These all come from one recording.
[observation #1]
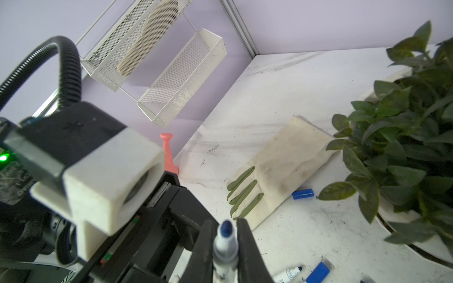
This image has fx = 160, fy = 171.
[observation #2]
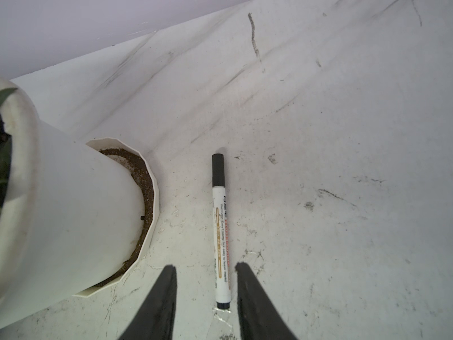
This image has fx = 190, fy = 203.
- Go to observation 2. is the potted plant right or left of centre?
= left
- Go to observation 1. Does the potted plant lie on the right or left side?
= right
